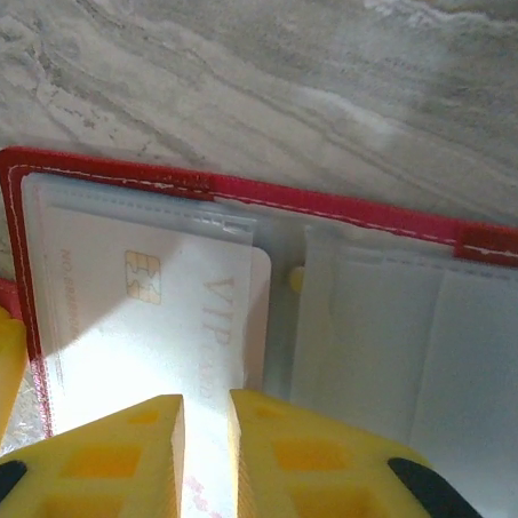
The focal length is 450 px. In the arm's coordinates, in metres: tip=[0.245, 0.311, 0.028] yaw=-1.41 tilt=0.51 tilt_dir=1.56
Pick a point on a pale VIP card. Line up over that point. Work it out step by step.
Pale VIP card: pixel (148, 318)
Going straight down, the gripper lands at: (215, 401)
Error right in the picture ≈ -0.017 m
Error up in the picture ≈ 0.017 m
Picture right, in the arm's axes = (cos(yaw), sin(yaw)) = (cos(-1.41), sin(-1.41)) = (0.160, -0.987)
Picture up, in the arm's axes = (-sin(yaw), cos(yaw)) = (0.987, 0.160)
Move = error right × picture right + error up × picture up = -0.017 × (0.160, -0.987) + 0.017 × (0.987, 0.160) = (0.014, 0.019) m
Goal = tip + move = (0.245, 0.311) + (0.014, 0.019) = (0.259, 0.330) m
Distance to move = √(0.014² + 0.019²) = 0.024 m
Already lined up (within 0.02 m)? 0.024 ≥ 0.02, so no
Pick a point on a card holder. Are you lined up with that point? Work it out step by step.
Card holder: pixel (432, 351)
Going straight down, the gripper lands at: (215, 401)
Error right in the picture ≈ 0.039 m
Error up in the picture ≈ 0.022 m
Picture right, in the arm's axes = (cos(yaw), sin(yaw)) = (cos(-1.41), sin(-1.41)) = (0.160, -0.987)
Picture up, in the arm's axes = (-sin(yaw), cos(yaw)) = (0.987, 0.160)
Move = error right × picture right + error up × picture up = 0.039 × (0.160, -0.987) + 0.022 × (0.987, 0.160) = (0.028, -0.035) m
Goal = tip + move = (0.245, 0.311) + (0.028, -0.035) = (0.273, 0.276) m
Distance to move = √(0.028² + (-0.035)²) = 0.045 m
Lined up (within 0.02 m)? 0.045 ≥ 0.02, so no
